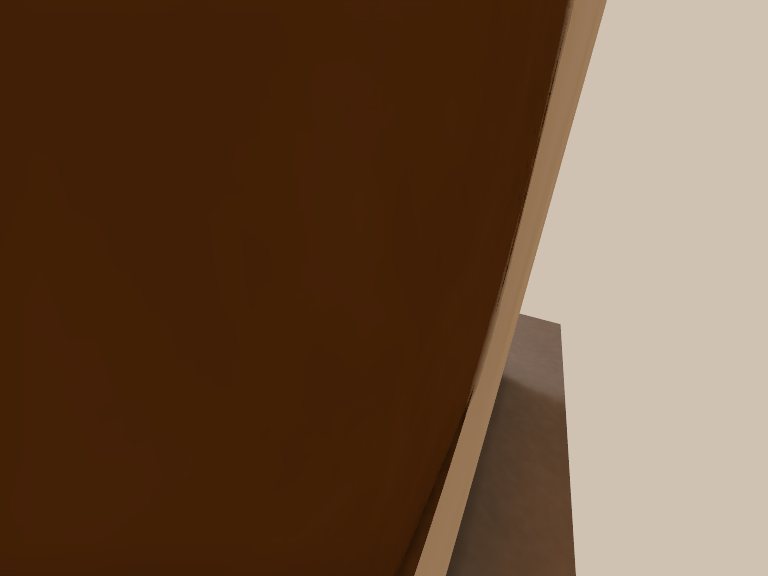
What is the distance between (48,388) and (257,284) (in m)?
0.077

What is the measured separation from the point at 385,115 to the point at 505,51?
1.306ft

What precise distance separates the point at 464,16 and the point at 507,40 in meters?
0.227

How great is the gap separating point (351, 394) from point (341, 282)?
0.401 feet

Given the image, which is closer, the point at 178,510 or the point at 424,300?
the point at 178,510

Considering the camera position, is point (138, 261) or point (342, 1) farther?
point (342, 1)

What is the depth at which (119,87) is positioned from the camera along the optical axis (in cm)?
8.4

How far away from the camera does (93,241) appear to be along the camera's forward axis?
8.7 cm

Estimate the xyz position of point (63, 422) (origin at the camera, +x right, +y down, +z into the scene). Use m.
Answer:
(-0.106, 0.045, 0.091)

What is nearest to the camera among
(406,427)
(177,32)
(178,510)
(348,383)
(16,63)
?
(16,63)

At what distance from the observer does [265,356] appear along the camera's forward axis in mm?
160

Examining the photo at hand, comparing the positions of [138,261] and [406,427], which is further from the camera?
[406,427]

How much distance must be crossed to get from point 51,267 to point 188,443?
0.095 m

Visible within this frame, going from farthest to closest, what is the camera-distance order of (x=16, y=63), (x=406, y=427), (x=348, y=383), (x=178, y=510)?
(x=406, y=427)
(x=348, y=383)
(x=178, y=510)
(x=16, y=63)

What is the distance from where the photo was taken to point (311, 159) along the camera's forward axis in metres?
0.154

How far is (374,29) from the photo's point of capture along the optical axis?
173 mm

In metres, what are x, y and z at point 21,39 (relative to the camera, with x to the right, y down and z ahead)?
(-0.089, -0.061, 0.067)

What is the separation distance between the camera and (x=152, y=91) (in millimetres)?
90

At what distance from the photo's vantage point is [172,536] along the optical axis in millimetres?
136

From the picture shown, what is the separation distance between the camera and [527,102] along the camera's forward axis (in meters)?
0.756

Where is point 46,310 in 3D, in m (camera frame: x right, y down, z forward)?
(-0.100, 0.007, 0.082)

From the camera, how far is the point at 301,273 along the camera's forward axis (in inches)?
6.65

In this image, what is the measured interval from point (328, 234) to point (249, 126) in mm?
74
